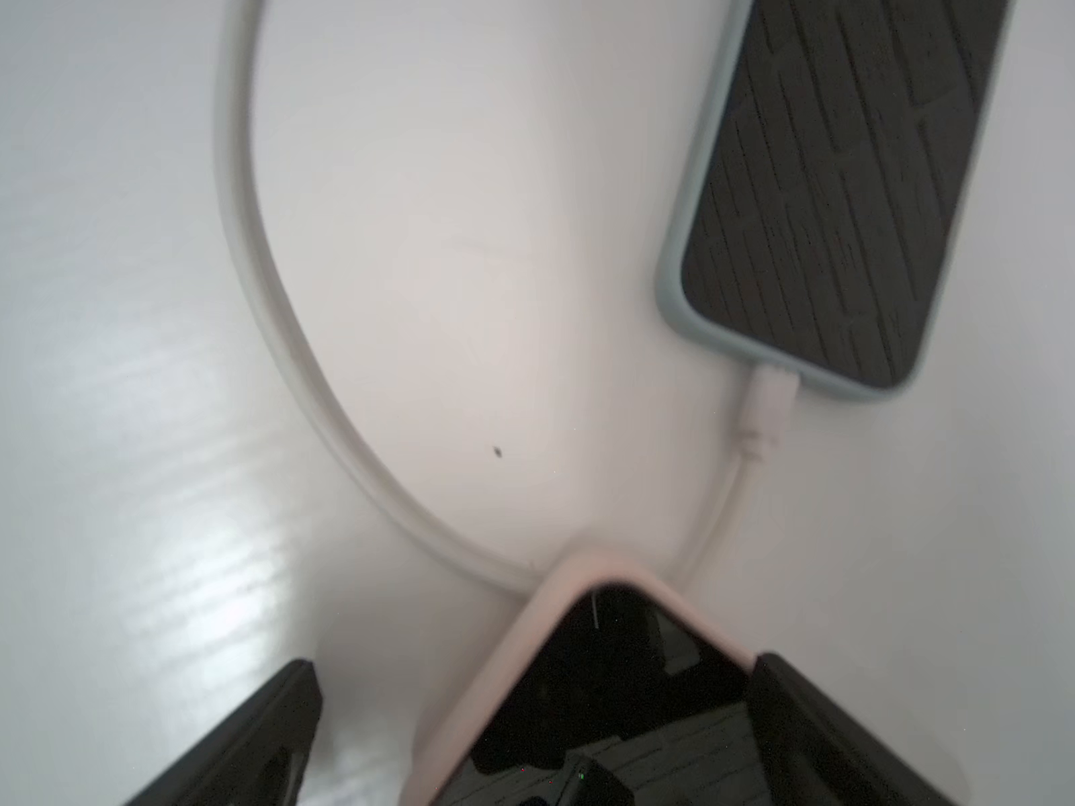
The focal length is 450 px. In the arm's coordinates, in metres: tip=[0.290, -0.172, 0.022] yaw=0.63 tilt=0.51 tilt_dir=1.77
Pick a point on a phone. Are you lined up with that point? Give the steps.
Phone: pixel (832, 146)
Spot straight below the gripper: (539, 668)
Gap right in the picture ~ 0.071 m
Gap up in the picture ~ 0.109 m
Picture right, in the arm's axes = (cos(yaw), sin(yaw)) = (cos(0.63), sin(0.63)) = (0.808, 0.589)
Picture up, in the arm's axes = (-sin(yaw), cos(yaw)) = (-0.589, 0.808)
Move = gap right * picture right + gap up * picture up = 0.071 * (0.808, 0.589) + 0.109 * (-0.589, 0.808) = (-0.007, 0.130) m
New position = tip + move = (0.290, -0.172) + (-0.007, 0.130) = (0.283, -0.042) m
Length of the move = sqrt((-0.007)**2 + 0.130**2) = 0.130 m
Lined up (within 0.02 m)? 0.130 >= 0.02, so no
